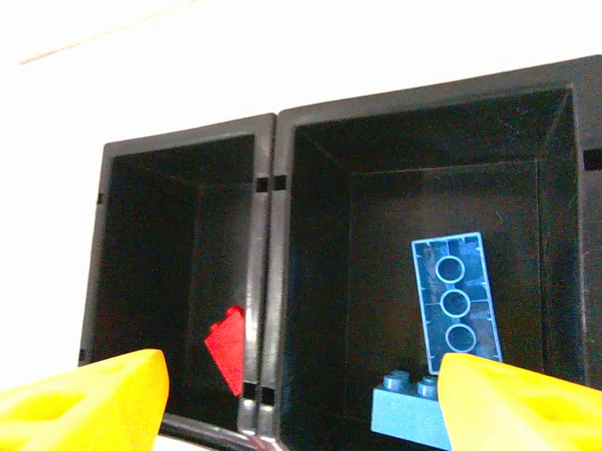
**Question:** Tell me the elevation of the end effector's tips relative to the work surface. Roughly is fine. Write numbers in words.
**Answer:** One hundred twenty-eight millimetres

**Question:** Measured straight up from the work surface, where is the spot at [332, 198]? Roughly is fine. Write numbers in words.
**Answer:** Thirty-one millimetres

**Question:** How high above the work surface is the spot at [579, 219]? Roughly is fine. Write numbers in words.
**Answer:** Seventy-eight millimetres

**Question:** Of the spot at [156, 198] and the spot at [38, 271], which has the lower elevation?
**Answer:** The spot at [38, 271]

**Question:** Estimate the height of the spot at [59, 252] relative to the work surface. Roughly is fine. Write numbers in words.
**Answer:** Zero millimetres

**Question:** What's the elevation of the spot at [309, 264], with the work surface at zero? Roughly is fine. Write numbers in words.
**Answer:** Fifty-seven millimetres

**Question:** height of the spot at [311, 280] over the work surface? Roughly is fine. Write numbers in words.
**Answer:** Fifty-four millimetres

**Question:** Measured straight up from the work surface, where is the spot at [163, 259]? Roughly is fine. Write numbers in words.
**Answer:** Thirty-one millimetres

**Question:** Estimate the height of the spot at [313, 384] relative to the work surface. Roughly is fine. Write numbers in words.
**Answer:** Forty-seven millimetres

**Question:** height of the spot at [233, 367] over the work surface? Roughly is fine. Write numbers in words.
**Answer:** Thirty-five millimetres

